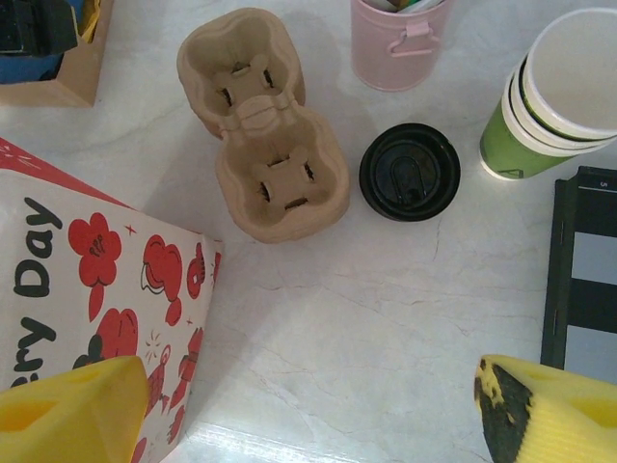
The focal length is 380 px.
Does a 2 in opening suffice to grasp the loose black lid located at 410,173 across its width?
No.
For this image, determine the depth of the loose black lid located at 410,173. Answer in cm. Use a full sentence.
From the viewpoint of this photo, the loose black lid located at 410,173 is 36.3 cm away.
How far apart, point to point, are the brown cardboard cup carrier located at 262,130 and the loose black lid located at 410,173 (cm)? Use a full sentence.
The brown cardboard cup carrier located at 262,130 and the loose black lid located at 410,173 are 14.5 cm apart.
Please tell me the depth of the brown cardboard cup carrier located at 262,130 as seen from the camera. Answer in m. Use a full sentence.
The distance between the lens and the brown cardboard cup carrier located at 262,130 is 0.329 m.
